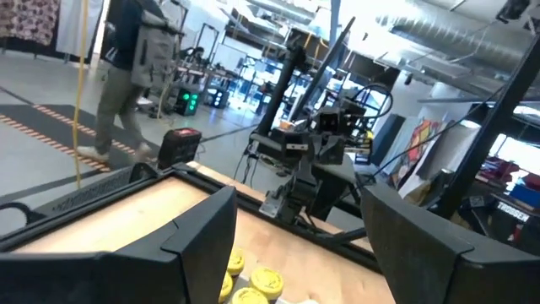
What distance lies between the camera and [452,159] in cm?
450.6

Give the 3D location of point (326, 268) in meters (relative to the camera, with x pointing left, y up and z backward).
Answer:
(-0.135, -0.283, -0.681)

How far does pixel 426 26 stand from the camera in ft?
13.683

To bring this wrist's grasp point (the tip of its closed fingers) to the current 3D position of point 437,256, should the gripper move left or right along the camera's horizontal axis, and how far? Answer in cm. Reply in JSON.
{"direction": "right", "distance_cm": 2.9}

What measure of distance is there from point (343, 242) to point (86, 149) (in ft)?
8.896

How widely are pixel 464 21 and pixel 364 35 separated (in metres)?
1.522

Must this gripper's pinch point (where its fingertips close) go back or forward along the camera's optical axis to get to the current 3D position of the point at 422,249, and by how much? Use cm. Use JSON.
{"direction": "back", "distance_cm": 4.1}

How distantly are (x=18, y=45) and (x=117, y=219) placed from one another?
5908 millimetres

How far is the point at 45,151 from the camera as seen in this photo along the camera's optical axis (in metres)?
2.287

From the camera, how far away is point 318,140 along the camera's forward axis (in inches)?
21.70

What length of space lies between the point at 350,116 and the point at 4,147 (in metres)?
2.723

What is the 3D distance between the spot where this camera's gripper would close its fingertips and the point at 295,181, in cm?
65.5

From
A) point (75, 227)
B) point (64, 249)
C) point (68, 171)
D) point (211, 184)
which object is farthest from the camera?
point (68, 171)

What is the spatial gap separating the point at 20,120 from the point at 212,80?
302.1 centimetres

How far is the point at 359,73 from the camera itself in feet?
16.479

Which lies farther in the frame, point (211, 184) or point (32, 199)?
point (32, 199)

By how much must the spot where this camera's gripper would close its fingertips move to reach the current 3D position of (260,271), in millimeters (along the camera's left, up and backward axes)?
(27, -150, -285)

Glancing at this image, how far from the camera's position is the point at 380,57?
5.002 meters

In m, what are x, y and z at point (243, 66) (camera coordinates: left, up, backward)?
(0.548, 1.682, -5.187)

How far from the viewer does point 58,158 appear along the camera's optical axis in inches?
89.42

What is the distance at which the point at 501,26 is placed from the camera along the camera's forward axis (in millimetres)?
3949

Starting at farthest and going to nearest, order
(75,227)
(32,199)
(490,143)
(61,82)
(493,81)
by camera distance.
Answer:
(493,81), (61,82), (32,199), (490,143), (75,227)

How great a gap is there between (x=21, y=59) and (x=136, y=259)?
622.9cm

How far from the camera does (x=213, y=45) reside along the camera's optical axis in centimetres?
513.8

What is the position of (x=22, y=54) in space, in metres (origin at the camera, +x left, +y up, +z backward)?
(4.261, 1.712, -4.619)

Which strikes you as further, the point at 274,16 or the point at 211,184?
the point at 274,16
